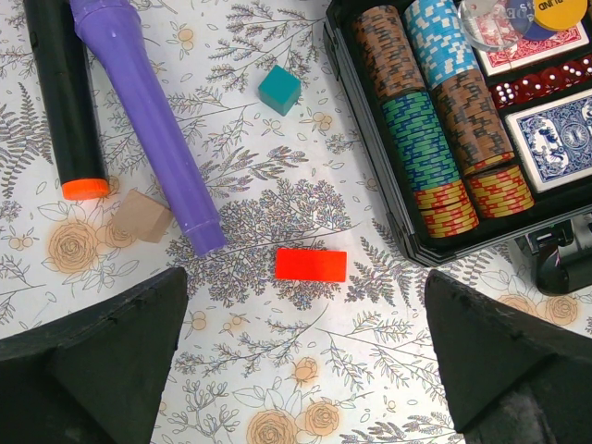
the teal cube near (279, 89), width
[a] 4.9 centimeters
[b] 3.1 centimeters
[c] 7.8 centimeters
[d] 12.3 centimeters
[b] 3.1 centimeters
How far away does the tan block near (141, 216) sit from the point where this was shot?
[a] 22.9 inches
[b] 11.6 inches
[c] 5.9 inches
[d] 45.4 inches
[b] 11.6 inches
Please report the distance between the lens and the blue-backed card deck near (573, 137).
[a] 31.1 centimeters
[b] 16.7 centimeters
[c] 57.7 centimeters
[a] 31.1 centimeters
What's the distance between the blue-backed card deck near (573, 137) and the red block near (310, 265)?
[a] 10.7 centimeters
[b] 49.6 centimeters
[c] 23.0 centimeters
[c] 23.0 centimeters
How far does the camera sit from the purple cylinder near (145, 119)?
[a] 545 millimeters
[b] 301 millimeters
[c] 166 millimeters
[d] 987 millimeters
[b] 301 millimeters
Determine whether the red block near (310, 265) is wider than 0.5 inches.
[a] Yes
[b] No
[a] Yes
